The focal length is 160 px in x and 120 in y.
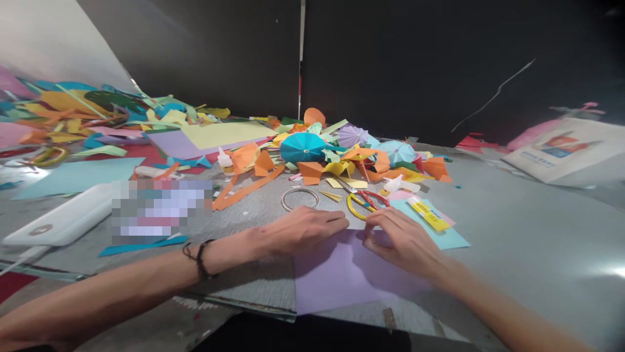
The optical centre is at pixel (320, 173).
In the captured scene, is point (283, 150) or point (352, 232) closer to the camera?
point (352, 232)

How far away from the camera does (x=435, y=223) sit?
1.124ft

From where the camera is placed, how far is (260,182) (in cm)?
41.3

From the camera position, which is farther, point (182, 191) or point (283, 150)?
point (283, 150)

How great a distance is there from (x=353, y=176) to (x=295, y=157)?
191mm

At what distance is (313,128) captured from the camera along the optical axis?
0.519 m

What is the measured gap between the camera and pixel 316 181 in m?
0.436

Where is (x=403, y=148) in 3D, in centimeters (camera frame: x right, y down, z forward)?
(29.1, -11.7, 55.2)

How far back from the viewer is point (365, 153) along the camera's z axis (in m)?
0.435

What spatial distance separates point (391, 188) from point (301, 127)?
408 mm

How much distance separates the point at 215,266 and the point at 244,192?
0.212 meters

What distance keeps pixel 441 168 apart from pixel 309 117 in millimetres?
569

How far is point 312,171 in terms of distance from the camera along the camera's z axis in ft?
1.439

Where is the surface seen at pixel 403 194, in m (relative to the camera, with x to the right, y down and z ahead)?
(0.229, 0.074, 0.436)

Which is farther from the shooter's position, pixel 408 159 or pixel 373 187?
pixel 408 159

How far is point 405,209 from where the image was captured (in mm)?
395

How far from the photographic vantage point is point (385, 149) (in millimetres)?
550

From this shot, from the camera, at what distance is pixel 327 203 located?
1.231 ft

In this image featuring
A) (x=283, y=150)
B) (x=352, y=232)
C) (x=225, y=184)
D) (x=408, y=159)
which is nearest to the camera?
(x=352, y=232)

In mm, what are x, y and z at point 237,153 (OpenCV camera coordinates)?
(-202, -65, 387)

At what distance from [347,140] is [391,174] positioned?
0.687 feet

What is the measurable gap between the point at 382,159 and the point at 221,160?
0.423m

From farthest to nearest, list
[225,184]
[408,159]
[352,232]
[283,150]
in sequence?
[408,159] → [283,150] → [225,184] → [352,232]
